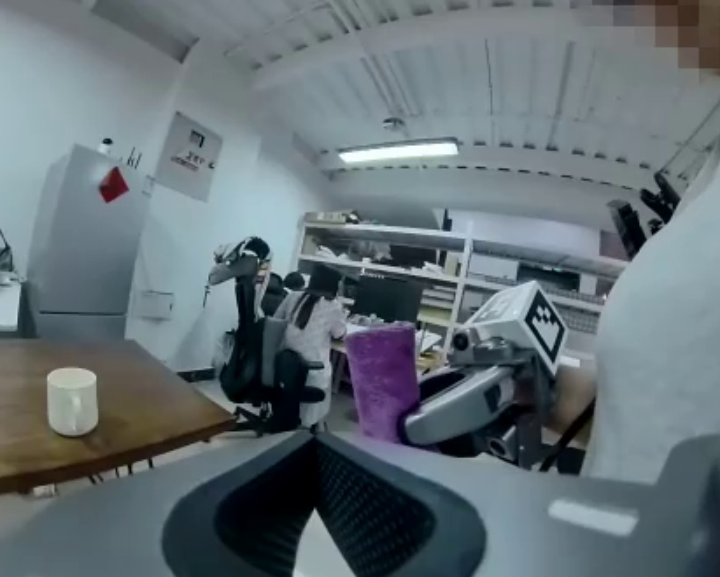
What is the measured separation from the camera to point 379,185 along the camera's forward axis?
3.87 meters

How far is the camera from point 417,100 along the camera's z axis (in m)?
2.37

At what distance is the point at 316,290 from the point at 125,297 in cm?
125.6

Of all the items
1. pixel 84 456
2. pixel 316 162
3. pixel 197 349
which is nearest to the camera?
pixel 84 456

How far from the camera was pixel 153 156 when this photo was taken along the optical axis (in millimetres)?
1497

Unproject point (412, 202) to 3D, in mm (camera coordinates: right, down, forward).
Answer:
(766, -1221, 3747)

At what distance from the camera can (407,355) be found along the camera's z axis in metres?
0.18

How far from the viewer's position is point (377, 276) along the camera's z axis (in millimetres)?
2932

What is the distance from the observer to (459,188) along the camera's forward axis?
3.45 meters

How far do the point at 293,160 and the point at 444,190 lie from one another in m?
2.03

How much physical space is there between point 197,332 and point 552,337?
8.389 ft

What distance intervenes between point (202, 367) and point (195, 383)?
17.2cm

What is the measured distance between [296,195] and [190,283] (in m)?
1.88

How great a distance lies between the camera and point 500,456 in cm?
21.4

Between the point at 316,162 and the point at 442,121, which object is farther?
the point at 316,162

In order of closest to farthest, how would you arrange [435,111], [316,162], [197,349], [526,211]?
[197,349], [435,111], [526,211], [316,162]

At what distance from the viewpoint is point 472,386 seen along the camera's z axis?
0.18 metres

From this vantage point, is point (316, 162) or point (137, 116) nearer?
point (137, 116)

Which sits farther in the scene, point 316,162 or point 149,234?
point 316,162

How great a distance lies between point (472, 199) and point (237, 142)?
9.487 feet

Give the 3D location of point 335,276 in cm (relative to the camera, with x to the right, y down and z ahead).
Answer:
(-17.2, -8.8, 187.7)

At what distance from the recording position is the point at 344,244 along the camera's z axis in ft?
12.85

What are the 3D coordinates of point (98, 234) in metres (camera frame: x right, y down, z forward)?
(-1.384, -0.322, 0.996)
